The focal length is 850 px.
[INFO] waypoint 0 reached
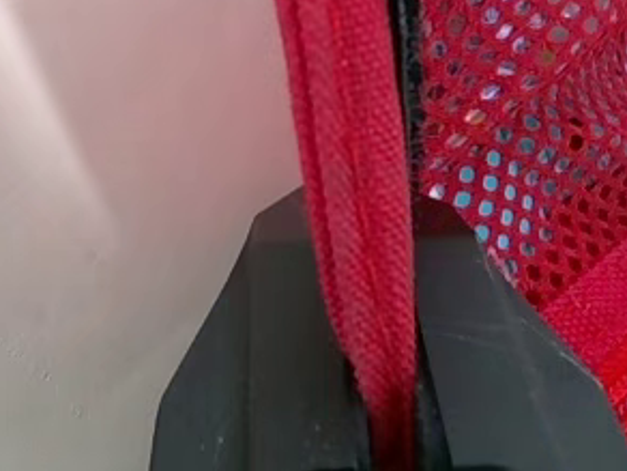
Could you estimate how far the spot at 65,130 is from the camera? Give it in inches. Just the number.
3.6
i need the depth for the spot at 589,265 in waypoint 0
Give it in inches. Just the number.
4.6
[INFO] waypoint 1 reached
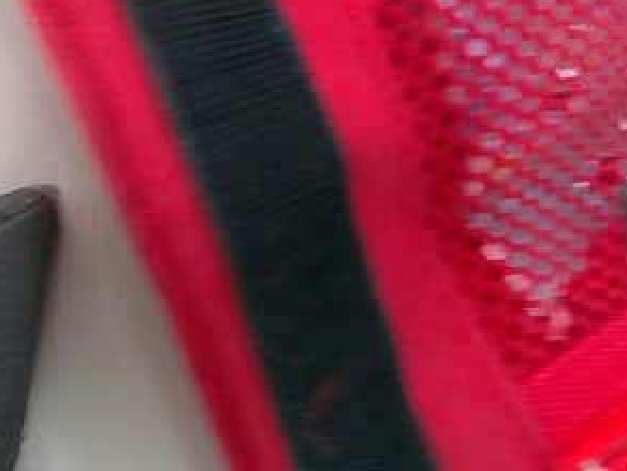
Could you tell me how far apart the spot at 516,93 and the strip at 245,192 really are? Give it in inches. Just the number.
1.9
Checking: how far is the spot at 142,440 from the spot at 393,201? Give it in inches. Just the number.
1.7
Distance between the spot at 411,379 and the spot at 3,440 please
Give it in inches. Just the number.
2.0
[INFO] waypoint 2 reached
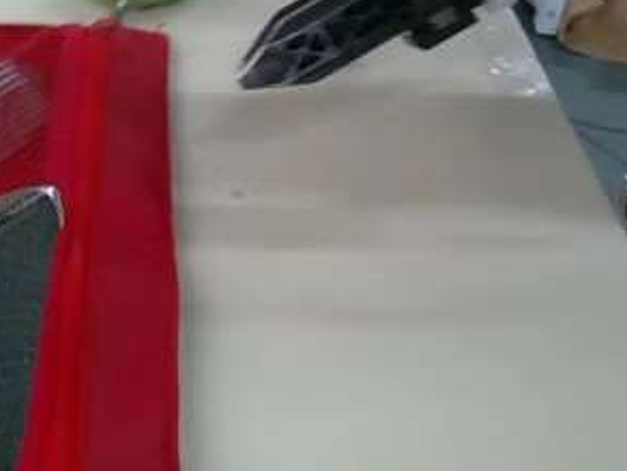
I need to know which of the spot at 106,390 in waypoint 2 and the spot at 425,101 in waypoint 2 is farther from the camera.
spot at 425,101 in waypoint 2
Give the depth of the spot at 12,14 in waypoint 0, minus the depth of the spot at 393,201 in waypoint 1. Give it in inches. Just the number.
-0.9
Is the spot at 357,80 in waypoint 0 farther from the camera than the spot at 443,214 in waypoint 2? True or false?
False
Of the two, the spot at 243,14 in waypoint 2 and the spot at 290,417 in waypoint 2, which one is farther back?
spot at 243,14 in waypoint 2
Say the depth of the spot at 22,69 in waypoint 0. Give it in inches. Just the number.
3.5
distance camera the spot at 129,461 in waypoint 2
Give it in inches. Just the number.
10.2
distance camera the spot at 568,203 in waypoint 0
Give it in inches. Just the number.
4.6
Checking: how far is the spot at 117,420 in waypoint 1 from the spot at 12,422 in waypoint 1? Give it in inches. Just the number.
0.7
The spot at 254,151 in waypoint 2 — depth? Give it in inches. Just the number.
14.2
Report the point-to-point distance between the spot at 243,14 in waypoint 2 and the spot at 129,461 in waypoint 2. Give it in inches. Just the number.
9.5
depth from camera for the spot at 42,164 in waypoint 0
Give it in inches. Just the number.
3.5
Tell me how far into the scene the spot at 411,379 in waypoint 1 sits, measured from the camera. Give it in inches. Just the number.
4.2
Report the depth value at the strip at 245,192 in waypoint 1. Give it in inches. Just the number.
3.8
